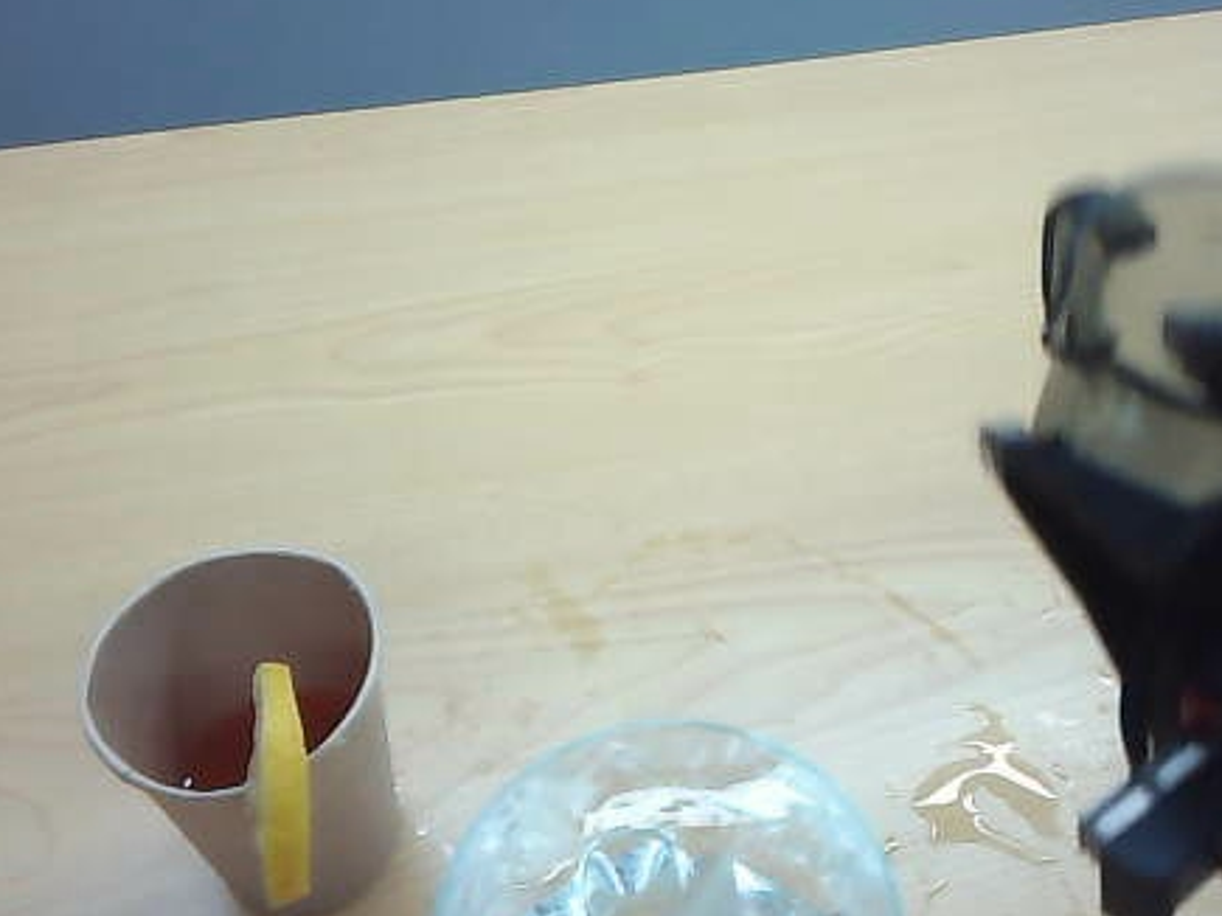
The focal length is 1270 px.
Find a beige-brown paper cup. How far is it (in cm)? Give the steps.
Pixel: (178, 656)
Edge pixels: (218, 556), (256, 908)
Size in the image = √((256 - 218)² + (908 - 556)²) = 354 px
True size ≈ 10.4 cm
Depth = focal length × true size / size in the image = 1270 × 10.4 / 354 = 37.3 cm
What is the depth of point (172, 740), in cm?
36.6
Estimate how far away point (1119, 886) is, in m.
0.192
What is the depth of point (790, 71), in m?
0.706
